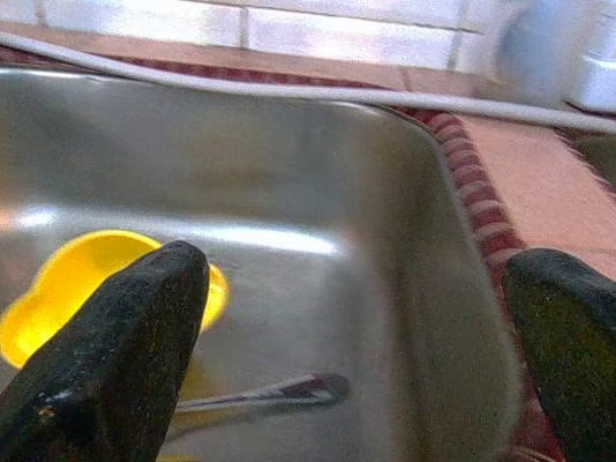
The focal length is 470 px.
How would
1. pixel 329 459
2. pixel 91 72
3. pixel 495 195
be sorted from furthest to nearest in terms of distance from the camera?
pixel 91 72
pixel 329 459
pixel 495 195

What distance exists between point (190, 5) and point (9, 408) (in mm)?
422

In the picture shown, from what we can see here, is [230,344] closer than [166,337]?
No

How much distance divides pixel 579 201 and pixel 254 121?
0.237m

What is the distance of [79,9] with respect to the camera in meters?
0.416

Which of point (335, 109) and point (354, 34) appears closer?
point (335, 109)

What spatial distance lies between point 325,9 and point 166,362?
1.280 feet

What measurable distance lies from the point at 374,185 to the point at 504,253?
0.577 feet

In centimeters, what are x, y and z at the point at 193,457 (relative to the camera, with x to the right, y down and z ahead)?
(-6.8, 13.5, 27.2)

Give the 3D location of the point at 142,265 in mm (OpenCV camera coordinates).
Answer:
(-30, 6, 82)

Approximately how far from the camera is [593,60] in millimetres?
336

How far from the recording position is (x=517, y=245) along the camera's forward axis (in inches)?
7.84

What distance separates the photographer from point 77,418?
5.5 cm

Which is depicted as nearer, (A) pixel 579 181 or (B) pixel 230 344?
(A) pixel 579 181

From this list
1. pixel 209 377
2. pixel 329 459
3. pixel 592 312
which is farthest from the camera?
pixel 209 377

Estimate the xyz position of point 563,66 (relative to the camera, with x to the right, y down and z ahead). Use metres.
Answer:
(0.176, -0.113, 0.314)

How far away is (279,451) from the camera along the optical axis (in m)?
0.279

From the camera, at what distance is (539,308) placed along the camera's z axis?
8.6cm

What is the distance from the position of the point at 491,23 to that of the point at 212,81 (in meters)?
0.204

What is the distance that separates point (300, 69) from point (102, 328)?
0.358 metres

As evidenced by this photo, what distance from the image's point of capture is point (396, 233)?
35.9 centimetres

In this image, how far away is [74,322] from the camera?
0.219 ft

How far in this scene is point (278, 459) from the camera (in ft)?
0.901
